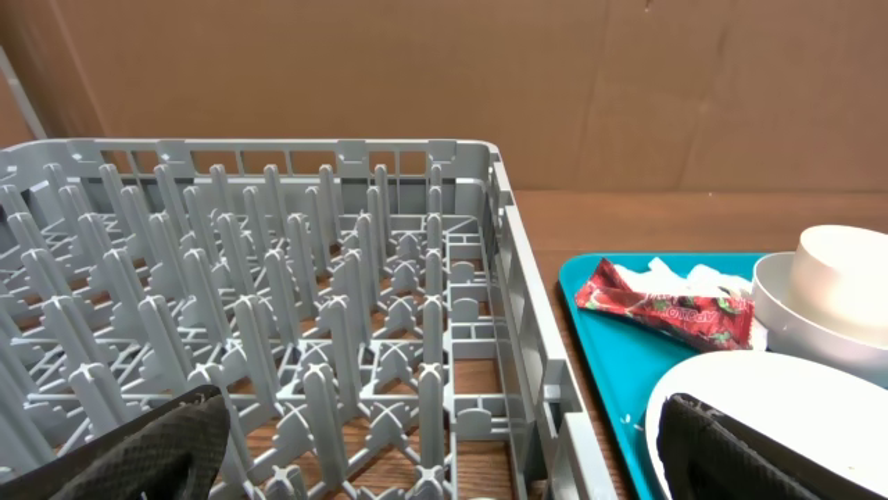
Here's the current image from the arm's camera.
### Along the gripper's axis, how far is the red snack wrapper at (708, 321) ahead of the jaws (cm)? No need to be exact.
20 cm

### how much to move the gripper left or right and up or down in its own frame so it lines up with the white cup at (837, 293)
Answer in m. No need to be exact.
0.25 m right, 0.08 m down

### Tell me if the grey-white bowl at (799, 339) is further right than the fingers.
yes

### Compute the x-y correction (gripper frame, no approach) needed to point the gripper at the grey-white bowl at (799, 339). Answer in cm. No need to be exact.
24 cm right, 12 cm down

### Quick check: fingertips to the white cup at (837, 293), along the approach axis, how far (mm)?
174 mm

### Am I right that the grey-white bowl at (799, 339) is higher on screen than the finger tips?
yes

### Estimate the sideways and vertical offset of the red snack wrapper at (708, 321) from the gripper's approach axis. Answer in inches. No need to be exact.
8 in right, 5 in down

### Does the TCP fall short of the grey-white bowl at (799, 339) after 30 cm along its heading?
no

